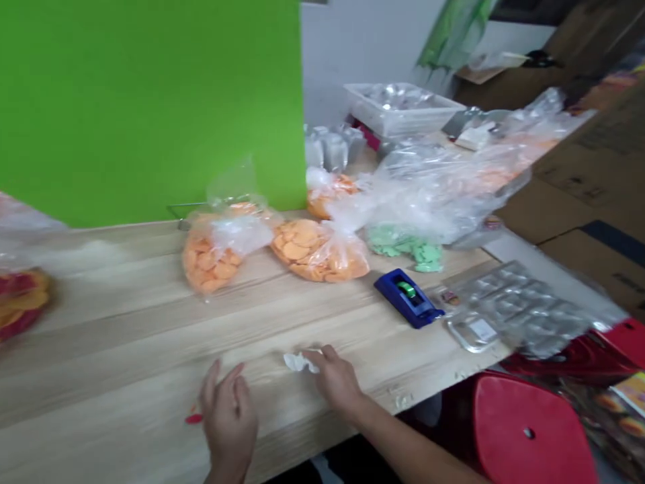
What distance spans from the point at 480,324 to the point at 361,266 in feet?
0.925

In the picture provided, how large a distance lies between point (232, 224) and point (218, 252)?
8.2 cm

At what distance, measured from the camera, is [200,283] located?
47.2cm

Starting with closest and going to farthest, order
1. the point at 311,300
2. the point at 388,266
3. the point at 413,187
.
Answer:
1. the point at 413,187
2. the point at 311,300
3. the point at 388,266

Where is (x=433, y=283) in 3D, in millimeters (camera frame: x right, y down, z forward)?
(282, 138, 519)

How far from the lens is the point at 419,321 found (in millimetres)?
422

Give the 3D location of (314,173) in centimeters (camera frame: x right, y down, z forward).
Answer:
(-2.3, -26.6, 62.1)

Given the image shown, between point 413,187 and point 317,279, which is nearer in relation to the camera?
point 413,187

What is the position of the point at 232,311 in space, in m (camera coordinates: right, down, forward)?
(-0.192, 0.196, 0.466)

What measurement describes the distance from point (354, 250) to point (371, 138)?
2.504 feet

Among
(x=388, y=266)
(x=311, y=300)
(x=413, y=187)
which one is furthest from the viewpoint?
(x=388, y=266)

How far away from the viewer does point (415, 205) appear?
1.392 ft

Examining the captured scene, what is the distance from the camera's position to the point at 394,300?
0.445 metres

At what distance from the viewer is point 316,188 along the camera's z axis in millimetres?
607

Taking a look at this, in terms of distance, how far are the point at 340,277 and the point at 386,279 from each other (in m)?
0.103

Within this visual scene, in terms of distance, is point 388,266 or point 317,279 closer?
point 317,279

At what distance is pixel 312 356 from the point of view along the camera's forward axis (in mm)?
377

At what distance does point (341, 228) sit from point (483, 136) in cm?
100.1

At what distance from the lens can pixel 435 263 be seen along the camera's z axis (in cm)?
53.6

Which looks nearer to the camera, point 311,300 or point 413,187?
point 413,187

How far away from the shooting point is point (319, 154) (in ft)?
2.033

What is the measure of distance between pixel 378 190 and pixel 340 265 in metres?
0.239

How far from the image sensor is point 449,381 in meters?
0.380
